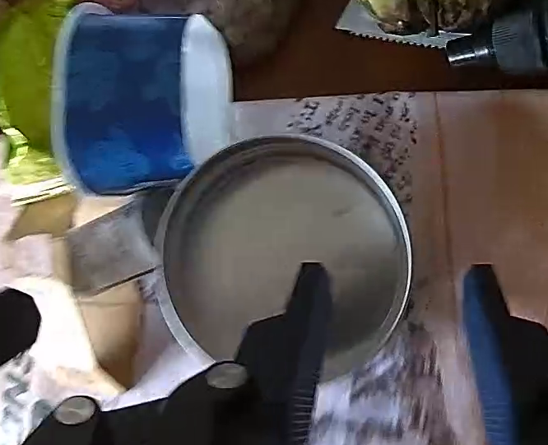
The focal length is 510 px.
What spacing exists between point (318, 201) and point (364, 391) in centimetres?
6.0

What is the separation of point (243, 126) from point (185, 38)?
0.164ft

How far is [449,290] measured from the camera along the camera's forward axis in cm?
14.5

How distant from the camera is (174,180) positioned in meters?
0.17

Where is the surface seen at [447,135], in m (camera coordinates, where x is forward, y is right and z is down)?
(0.157, 0.057, -0.028)

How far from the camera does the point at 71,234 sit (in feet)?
0.58

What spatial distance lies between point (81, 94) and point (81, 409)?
10.5 cm

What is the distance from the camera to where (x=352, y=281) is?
14.4 centimetres

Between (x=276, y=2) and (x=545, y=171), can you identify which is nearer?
(x=545, y=171)

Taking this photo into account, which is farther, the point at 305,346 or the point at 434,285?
the point at 434,285

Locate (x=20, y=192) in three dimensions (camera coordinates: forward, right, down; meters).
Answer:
(0.191, -0.106, -0.009)

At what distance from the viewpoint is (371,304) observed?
141 millimetres

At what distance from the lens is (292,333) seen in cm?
9.9

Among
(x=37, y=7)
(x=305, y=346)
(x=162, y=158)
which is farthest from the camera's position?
(x=37, y=7)

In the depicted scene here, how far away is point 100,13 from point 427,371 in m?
0.16

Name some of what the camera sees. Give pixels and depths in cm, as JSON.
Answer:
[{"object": "round metal tin lid", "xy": [286, 246], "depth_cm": 15.0}]

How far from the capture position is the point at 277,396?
83 mm

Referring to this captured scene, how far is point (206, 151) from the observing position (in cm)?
16.4
